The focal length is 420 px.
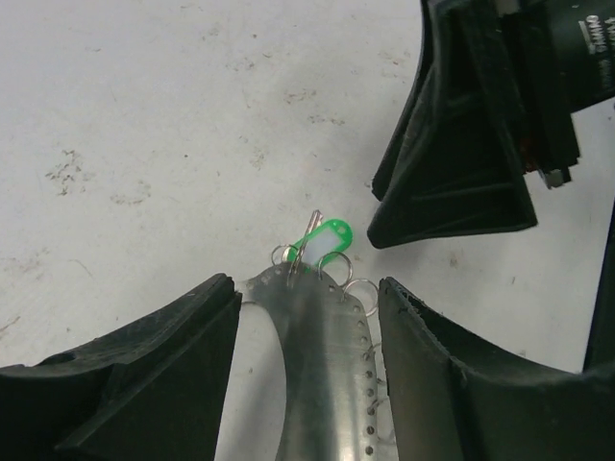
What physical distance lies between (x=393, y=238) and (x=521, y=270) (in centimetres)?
12.6

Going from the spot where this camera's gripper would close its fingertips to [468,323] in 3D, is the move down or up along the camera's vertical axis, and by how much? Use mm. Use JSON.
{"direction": "down", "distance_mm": 39}

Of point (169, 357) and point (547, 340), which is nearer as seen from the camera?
point (169, 357)

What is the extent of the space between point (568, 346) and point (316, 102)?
254mm

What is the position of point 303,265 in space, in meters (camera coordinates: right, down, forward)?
(-0.002, 0.022, 0.263)

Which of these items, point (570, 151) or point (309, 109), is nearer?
point (570, 151)

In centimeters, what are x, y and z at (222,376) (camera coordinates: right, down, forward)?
(-2.6, 4.4, 12.6)

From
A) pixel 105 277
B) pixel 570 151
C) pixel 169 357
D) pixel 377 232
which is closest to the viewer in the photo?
pixel 169 357

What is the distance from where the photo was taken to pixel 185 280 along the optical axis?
0.250 meters

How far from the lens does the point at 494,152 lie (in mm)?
175

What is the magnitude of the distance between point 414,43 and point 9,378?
17.06 inches

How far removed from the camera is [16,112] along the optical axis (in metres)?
0.302

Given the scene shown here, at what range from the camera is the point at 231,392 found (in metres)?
0.220

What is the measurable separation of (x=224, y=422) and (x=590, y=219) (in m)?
0.301

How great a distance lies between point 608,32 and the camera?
14.9 centimetres

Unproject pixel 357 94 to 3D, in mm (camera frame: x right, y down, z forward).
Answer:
(43, -116, 354)

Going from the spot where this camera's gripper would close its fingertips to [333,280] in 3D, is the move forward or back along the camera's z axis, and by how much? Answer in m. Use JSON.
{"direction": "forward", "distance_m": 0.111}

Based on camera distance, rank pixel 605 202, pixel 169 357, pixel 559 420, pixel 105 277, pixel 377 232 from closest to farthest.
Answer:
pixel 559 420 → pixel 169 357 → pixel 377 232 → pixel 105 277 → pixel 605 202

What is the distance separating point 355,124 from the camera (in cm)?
33.5

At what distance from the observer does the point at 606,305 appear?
275 mm

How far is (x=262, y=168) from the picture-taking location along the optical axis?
30.1 centimetres

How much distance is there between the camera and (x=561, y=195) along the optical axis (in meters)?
0.323

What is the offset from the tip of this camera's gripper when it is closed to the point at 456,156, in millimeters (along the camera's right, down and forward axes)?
(66, -51, 30)

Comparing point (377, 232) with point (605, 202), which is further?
point (605, 202)

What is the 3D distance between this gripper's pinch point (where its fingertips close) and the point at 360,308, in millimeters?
113

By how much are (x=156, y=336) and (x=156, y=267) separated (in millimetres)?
174

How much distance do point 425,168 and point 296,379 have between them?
0.131 metres
